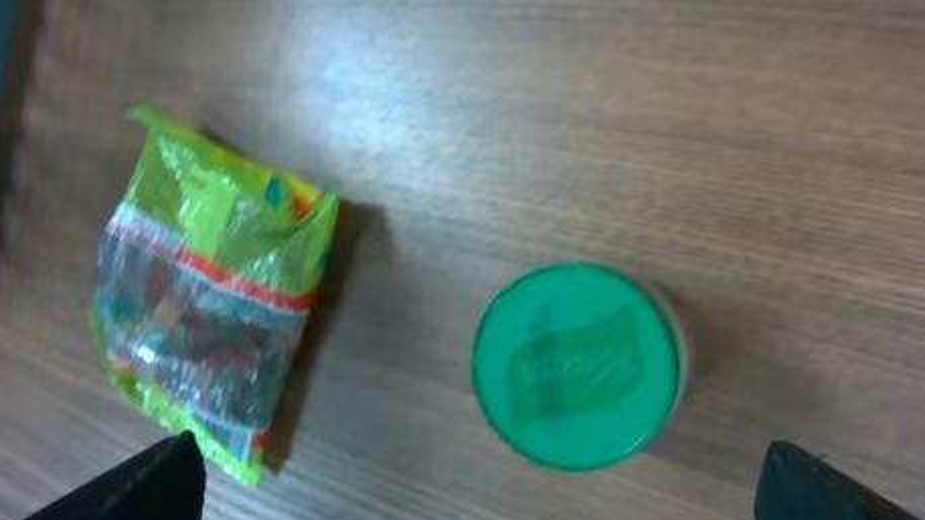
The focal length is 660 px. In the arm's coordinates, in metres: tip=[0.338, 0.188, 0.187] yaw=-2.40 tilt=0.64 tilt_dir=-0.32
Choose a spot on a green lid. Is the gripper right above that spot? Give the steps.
Green lid: pixel (577, 373)
Spot straight below the gripper: (608, 386)
Gap right in the picture: about -0.010 m
Gap up in the picture: about 0.004 m
Picture right, in the arm's axes = (cos(yaw), sin(yaw)) = (cos(-2.40), sin(-2.40)) = (-0.737, -0.675)
Picture up, in the arm's axes = (-sin(yaw), cos(yaw)) = (0.675, -0.737)
Move = gap right * picture right + gap up * picture up = -0.010 * (-0.737, -0.675) + 0.004 * (0.675, -0.737) = (0.010, 0.004) m
Target = tip + move = (0.338, 0.188) + (0.010, 0.004) = (0.348, 0.192) m
Length of the move = sqrt(0.010^2 + 0.004^2) = 0.011 m
Lined up (within 0.02 m)? 0.011 < 0.02, so yes
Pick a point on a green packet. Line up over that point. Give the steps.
Green packet: pixel (217, 233)
Spot straight below the gripper: (608, 386)
Gap right in the picture: about -0.212 m
Gap up in the picture: about 0.061 m
Picture right, in the arm's axes = (cos(yaw), sin(yaw)) = (cos(-2.40), sin(-2.40)) = (-0.737, -0.675)
Picture up, in the arm's axes = (-sin(yaw), cos(yaw)) = (0.675, -0.737)
Move = gap right * picture right + gap up * picture up = -0.212 * (-0.737, -0.675) + 0.061 * (0.675, -0.737) = (0.197, 0.098) m
Target = tip + move = (0.338, 0.188) + (0.197, 0.098) = (0.535, 0.286) m
Length of the move = sqrt(0.197^2 + 0.098^2) = 0.220 m
Lined up before the move (within 0.02 m)? 0.220 >= 0.02, so no
